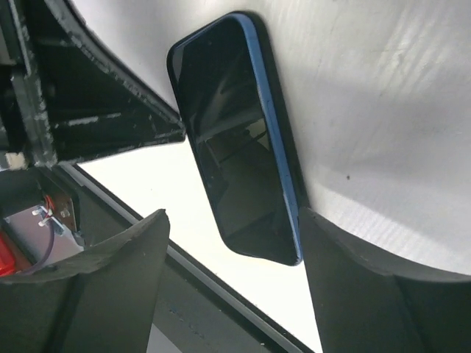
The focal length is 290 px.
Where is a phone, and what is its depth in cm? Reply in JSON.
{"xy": [223, 84], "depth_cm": 16.4}
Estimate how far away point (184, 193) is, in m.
0.245
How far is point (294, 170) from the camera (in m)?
0.170
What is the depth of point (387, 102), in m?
0.133
